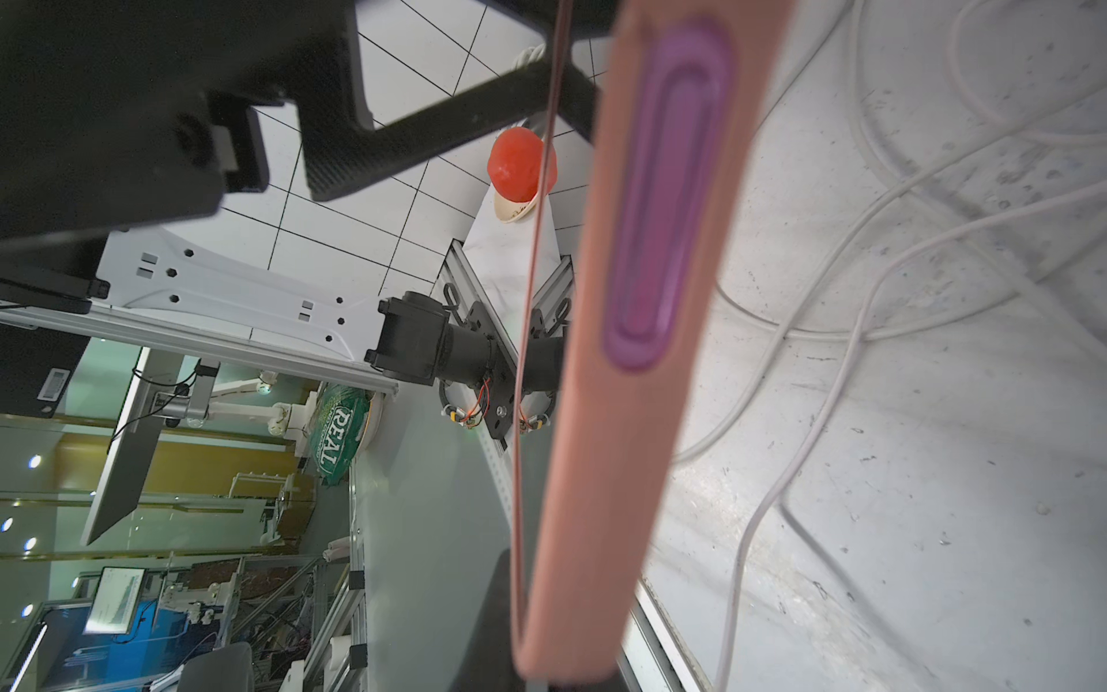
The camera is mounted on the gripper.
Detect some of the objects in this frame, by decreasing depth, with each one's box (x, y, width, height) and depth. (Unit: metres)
green bag: [309, 385, 62, 101], 0.771 m
computer monitor: [81, 348, 102, 198], 0.739 m
white cable: [716, 209, 391, 134], 0.171 m

